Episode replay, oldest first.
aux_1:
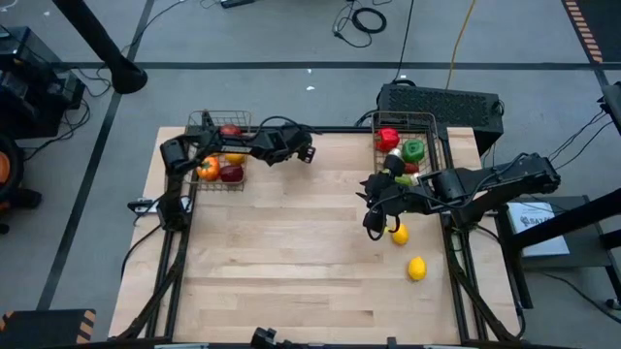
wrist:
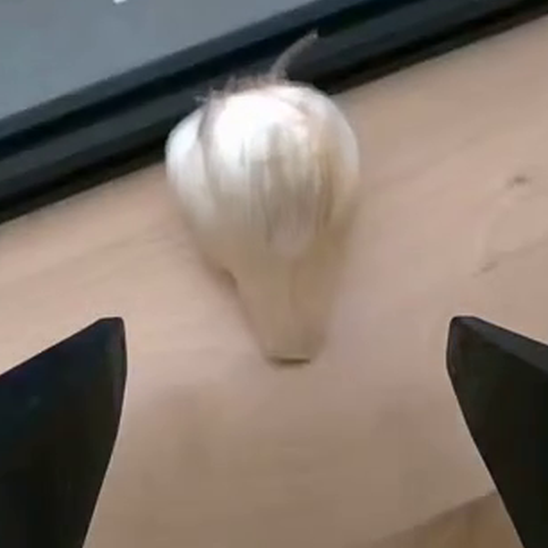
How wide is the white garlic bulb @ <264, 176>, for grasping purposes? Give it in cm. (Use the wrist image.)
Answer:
4.0 cm
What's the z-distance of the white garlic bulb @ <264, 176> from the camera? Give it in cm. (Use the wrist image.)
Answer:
11.8 cm
